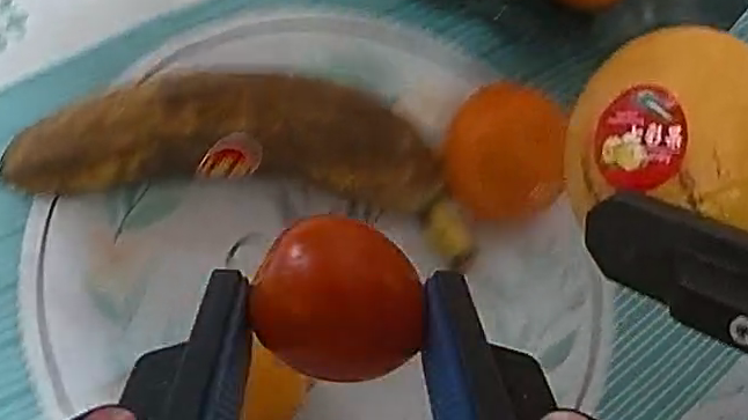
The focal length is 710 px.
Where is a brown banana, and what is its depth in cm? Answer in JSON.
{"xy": [214, 132], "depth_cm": 21.4}
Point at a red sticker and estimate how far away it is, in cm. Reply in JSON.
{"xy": [645, 138], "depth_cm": 12.4}
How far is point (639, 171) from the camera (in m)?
0.12
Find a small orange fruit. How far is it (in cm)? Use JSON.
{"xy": [272, 390], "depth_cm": 18.8}
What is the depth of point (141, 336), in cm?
21.2
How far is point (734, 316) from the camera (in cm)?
9.6
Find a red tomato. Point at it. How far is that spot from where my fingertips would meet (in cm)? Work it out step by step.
Where the fingertips would meet: at (323, 299), depth ≈ 13.1 cm
Red tomato: at (336, 297), depth ≈ 11.0 cm
Ahead = object depth - fingertip depth = 11.0 - 13.1 = -2.1 cm
Right of the fingertips ≈ 0.2 cm
Down from the fingertips ≈ -0.6 cm
Total distance = sqrt(ahead^2 + right^2 + down^2) = sqrt((-2.1)^2 + 0.2^2 + (-0.6)^2) = 2.2 cm
